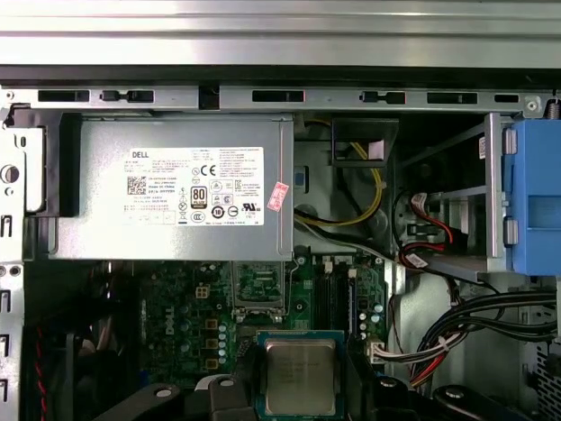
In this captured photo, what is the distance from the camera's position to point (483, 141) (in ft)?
0.675

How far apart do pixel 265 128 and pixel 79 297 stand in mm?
173

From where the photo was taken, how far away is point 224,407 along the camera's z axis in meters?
0.091

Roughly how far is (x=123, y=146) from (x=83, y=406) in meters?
0.157

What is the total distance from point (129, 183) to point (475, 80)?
19.2 cm

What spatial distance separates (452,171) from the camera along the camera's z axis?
248mm

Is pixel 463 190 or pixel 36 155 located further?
pixel 463 190

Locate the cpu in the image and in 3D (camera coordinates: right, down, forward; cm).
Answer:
[300,377], at (0.8, 7.0, 14.8)

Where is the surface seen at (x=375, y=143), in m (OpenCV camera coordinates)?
(0.053, -0.037, 0.200)

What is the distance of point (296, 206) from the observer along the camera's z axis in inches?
13.69

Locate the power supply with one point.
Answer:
[164,185]

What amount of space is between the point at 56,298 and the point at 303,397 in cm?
15.8

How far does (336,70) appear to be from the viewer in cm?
18.5

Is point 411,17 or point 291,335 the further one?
point 411,17

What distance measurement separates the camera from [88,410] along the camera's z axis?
0.703 ft

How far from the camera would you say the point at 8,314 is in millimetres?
177

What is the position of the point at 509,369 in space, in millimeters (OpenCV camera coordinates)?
(230, 159, 353)

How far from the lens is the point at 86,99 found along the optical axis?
186mm

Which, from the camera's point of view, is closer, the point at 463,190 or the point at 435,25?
the point at 435,25
